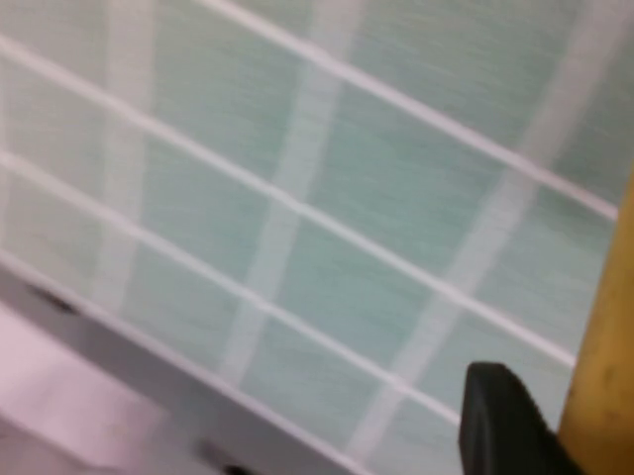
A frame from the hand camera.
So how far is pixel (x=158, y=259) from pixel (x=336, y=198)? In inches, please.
2.7 in.
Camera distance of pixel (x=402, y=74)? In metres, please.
0.130 m.
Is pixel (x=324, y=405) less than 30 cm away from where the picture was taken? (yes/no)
Yes.
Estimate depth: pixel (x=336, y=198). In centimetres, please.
15.3 cm.
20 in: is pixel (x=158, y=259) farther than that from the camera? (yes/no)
No.
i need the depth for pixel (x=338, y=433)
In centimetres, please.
19.9 cm.
